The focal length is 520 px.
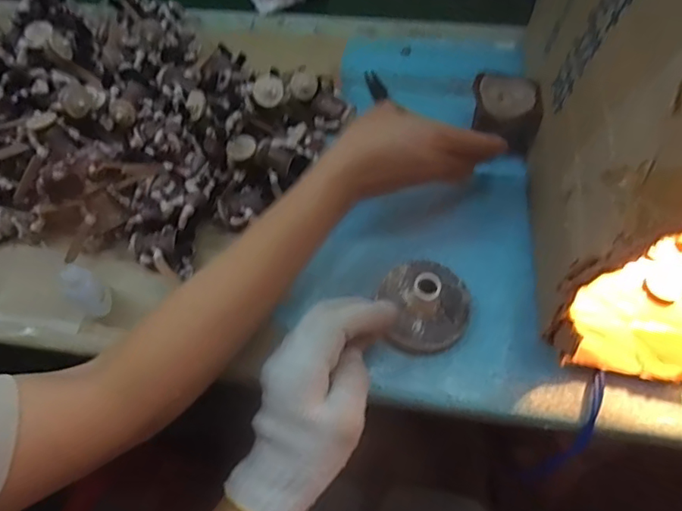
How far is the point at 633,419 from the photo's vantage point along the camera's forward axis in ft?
1.31

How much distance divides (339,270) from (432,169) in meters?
0.12

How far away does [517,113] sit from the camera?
1.524 feet

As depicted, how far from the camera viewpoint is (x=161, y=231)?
47.9 centimetres

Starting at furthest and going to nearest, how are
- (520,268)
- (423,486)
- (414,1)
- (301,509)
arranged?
(414,1) > (423,486) > (520,268) > (301,509)

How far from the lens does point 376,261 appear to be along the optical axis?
47.5 cm

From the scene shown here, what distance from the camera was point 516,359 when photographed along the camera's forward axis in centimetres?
42.4

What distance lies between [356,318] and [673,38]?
25.0 cm

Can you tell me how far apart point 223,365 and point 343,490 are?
0.29m

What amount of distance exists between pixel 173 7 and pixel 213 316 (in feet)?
1.44

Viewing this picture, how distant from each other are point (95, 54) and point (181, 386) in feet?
1.20

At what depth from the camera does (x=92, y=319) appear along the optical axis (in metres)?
0.45

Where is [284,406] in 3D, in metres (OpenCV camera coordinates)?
(-0.038, 0.101, 0.352)

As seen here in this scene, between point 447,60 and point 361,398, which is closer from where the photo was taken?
point 361,398

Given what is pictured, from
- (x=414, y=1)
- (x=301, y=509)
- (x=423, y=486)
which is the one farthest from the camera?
(x=414, y=1)

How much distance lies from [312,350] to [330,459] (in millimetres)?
72

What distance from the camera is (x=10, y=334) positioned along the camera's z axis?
45.7cm

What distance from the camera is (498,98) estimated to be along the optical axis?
470mm

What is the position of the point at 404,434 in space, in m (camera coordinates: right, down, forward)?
(0.069, 0.196, 0.580)

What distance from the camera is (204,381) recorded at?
368 millimetres

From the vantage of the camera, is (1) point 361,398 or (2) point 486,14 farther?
(2) point 486,14

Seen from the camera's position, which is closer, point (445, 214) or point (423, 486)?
point (445, 214)

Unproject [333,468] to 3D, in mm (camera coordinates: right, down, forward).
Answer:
(-5, 144, 357)
